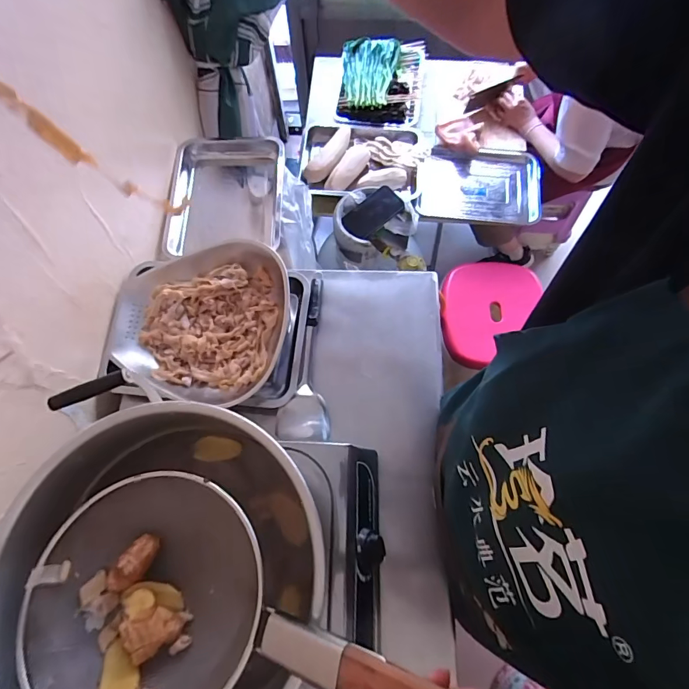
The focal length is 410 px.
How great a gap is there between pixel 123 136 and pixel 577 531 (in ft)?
3.52

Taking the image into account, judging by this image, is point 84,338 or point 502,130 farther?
point 502,130

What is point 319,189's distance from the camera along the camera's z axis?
1123mm

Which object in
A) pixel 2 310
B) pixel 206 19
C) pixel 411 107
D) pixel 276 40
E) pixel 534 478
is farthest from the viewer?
pixel 276 40

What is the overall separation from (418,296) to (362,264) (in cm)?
23.2

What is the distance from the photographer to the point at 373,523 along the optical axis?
0.60m

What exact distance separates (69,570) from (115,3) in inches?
39.03

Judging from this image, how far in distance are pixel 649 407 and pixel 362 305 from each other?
24.29 inches

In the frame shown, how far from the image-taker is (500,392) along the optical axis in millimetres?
348

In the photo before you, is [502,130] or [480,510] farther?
[502,130]

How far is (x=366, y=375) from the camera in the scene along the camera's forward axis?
0.80 meters

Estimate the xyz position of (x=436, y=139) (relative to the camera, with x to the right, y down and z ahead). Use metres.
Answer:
(0.276, -0.618, 1.222)

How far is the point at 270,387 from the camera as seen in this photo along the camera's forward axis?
0.75 m

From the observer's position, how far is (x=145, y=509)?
1.529 feet

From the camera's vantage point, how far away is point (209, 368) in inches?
28.34

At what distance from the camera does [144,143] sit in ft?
3.14

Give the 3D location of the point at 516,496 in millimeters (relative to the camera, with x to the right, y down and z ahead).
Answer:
(129, 115, 306)

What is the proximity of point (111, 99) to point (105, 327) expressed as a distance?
1.583 feet

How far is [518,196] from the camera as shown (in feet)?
3.93

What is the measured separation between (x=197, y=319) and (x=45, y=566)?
44.2 cm

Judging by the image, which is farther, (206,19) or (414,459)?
(206,19)

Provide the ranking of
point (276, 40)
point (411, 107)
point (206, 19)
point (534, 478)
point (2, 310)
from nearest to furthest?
point (534, 478) < point (2, 310) < point (206, 19) < point (411, 107) < point (276, 40)

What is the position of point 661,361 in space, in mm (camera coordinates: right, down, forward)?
(168, 9, 216)
